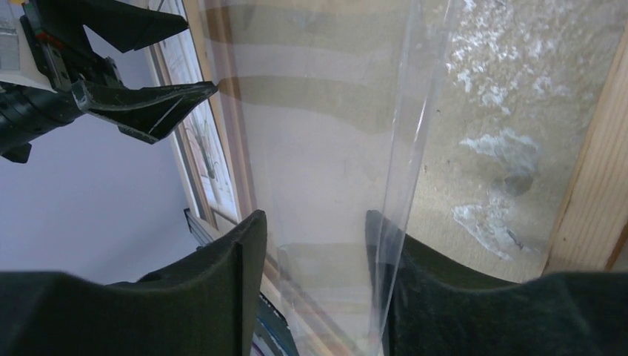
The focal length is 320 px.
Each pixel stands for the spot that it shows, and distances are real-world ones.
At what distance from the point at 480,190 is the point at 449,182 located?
16mm

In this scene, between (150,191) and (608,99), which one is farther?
(150,191)

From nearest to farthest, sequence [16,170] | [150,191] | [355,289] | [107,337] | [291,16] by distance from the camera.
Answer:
[107,337]
[291,16]
[355,289]
[16,170]
[150,191]

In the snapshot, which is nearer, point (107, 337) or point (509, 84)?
point (107, 337)

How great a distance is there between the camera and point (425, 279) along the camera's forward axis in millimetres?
70

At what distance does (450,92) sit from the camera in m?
0.145

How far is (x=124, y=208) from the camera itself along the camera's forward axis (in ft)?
2.519

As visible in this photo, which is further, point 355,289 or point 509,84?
point 355,289

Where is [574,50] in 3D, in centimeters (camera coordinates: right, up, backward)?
(8.4, 4.4, -10.4)

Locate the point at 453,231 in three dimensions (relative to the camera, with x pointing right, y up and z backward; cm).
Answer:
(7.0, -2.5, -16.7)

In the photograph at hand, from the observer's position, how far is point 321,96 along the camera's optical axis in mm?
220

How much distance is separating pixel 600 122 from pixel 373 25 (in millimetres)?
109

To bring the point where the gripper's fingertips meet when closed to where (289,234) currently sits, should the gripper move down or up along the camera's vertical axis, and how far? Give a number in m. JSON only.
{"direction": "down", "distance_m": 0.039}

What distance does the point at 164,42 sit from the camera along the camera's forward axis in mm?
504

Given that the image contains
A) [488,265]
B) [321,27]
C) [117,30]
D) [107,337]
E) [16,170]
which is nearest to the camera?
[107,337]

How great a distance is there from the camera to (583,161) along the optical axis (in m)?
0.112

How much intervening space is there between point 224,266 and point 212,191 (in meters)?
0.491

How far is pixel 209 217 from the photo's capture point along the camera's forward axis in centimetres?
62.5

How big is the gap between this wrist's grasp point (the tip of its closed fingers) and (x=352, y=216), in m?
0.091

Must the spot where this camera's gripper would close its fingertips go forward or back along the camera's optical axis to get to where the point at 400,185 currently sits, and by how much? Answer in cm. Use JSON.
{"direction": "forward", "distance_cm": 3.7}

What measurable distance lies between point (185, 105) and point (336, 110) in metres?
0.177

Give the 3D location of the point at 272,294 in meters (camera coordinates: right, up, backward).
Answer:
(-0.067, -0.158, -0.457)

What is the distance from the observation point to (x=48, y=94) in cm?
26.3

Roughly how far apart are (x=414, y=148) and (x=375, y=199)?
0.049m

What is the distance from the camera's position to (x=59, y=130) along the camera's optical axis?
0.657 m

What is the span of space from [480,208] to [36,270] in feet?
2.942

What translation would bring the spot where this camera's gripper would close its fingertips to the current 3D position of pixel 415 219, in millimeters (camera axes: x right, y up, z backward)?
(57, -6, -37)
